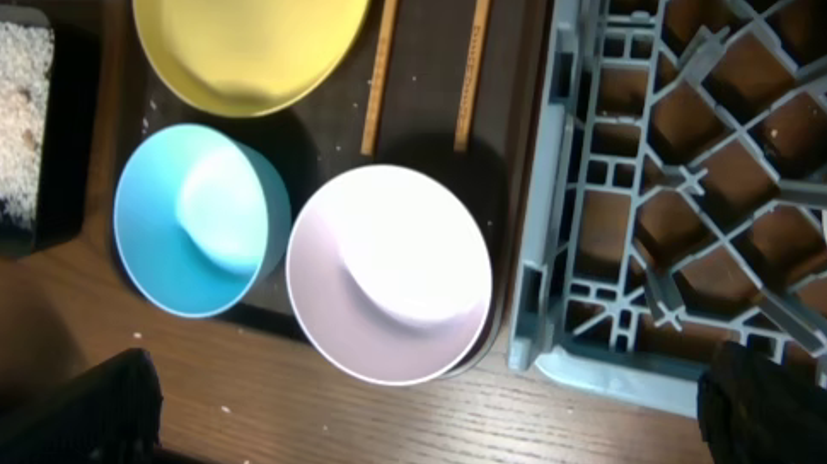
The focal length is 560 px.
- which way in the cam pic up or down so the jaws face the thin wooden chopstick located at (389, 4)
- up
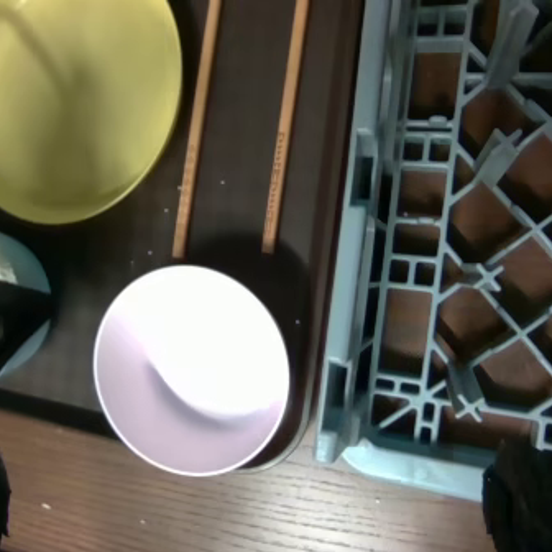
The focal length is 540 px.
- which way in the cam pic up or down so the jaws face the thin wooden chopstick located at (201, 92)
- up
